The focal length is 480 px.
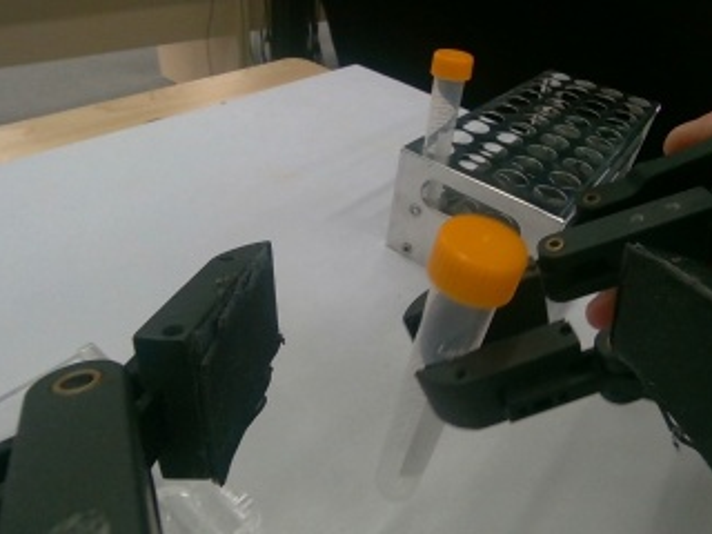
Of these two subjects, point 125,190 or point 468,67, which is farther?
point 125,190

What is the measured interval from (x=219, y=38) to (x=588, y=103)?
5.197ft

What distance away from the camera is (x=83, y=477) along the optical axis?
0.168 ft

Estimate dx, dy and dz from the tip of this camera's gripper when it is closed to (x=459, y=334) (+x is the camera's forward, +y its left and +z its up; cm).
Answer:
(0.4, -0.6, -1.4)

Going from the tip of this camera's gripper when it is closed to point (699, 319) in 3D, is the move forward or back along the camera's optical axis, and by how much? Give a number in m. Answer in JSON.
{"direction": "back", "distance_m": 0.039}

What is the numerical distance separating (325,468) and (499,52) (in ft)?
3.608

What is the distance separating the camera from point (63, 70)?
2.172 meters

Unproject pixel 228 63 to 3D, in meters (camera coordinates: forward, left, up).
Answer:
(1.731, 0.444, 0.714)

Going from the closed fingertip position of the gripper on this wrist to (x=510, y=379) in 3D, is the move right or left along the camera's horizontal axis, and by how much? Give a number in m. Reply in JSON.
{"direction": "right", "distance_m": 0.017}

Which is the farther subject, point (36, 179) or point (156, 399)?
point (36, 179)

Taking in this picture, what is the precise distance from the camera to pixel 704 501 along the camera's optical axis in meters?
0.204

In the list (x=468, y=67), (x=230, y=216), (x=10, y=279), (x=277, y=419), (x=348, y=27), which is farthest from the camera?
(x=348, y=27)

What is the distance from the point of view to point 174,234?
319 mm

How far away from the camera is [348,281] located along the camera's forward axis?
11.73 inches

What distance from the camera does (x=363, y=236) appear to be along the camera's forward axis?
1.092 ft

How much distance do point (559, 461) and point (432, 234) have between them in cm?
14.5

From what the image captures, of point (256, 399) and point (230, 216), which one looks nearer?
point (256, 399)

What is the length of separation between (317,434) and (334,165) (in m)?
0.243

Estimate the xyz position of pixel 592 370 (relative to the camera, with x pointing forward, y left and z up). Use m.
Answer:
(0.109, -0.056, -0.024)

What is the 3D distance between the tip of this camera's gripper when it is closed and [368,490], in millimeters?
130

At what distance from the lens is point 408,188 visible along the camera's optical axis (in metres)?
0.291

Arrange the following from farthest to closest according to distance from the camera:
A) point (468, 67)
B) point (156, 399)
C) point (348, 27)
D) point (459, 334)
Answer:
1. point (348, 27)
2. point (468, 67)
3. point (459, 334)
4. point (156, 399)

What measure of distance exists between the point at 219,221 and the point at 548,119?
23.9 centimetres

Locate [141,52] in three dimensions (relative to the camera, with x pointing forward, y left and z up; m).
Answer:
(2.407, 1.028, 1.035)

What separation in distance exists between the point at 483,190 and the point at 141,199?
233 millimetres

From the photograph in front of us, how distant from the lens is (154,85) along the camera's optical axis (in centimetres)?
213.7

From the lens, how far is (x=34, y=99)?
194.2 centimetres
